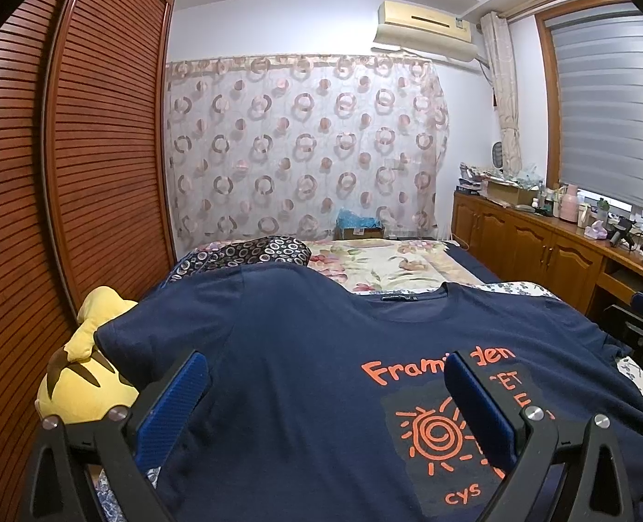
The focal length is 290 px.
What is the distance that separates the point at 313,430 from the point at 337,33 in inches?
95.96

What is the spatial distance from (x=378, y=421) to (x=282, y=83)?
2.21 metres

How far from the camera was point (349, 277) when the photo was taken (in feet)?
3.87

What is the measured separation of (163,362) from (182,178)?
85.02 inches

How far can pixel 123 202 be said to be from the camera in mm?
822

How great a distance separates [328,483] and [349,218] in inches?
82.38

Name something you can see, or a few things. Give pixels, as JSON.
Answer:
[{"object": "yellow plush toy", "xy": [83, 379]}]

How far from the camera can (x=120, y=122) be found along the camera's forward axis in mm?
733

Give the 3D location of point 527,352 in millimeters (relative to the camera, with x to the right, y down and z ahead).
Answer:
(267, 117, 283)

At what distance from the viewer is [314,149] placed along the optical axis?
2.04 meters

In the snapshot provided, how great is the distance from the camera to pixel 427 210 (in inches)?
87.71

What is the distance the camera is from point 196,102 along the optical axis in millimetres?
1786

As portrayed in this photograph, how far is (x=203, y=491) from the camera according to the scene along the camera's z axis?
142 millimetres

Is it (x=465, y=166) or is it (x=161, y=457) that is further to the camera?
(x=465, y=166)

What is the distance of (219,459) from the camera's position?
0.550 feet

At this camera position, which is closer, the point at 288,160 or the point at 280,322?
the point at 280,322

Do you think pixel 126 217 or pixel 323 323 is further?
pixel 126 217

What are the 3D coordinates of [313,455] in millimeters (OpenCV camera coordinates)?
(-7, 152, 184)
